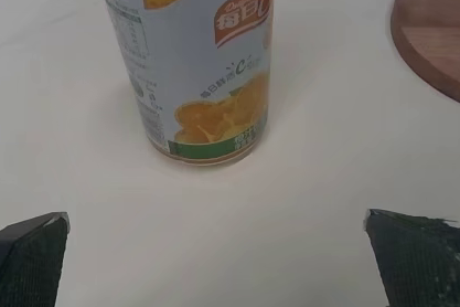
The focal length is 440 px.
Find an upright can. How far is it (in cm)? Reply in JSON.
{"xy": [189, 36], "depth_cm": 14.5}
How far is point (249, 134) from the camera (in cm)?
19.5
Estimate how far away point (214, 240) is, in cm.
19.6
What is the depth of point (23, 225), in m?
0.089
